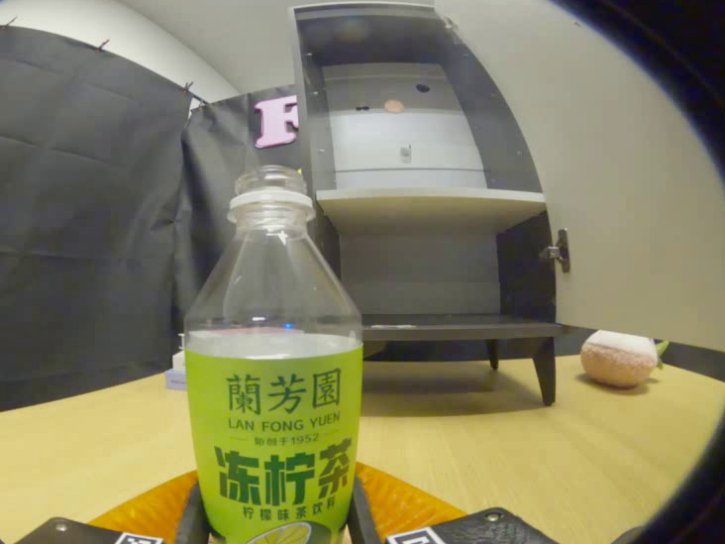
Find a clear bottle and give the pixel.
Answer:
(274, 407)

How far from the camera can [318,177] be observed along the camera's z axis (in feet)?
1.597

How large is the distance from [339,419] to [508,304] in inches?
25.34

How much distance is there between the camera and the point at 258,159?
1177mm

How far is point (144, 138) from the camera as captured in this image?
0.963 meters

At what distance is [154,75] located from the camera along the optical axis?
1.032 metres

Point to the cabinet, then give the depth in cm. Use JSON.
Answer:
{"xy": [429, 199], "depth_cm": 45.5}

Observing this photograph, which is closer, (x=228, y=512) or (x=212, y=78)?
(x=228, y=512)

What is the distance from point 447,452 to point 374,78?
39.34 inches

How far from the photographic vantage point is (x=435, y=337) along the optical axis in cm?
41.7

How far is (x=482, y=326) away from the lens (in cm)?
42.5

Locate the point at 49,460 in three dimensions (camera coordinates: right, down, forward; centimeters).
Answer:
(-28.6, 20.9, 13.5)

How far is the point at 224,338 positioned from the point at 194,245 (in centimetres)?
111.8

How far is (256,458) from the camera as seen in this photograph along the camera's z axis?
0.238 ft

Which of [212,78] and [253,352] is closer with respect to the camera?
[253,352]

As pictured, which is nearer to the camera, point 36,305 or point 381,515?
point 381,515

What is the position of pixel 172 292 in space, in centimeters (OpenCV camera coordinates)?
(-66.6, 7.5, 97.5)

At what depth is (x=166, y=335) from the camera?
904 mm

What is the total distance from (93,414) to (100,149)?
3.370 ft
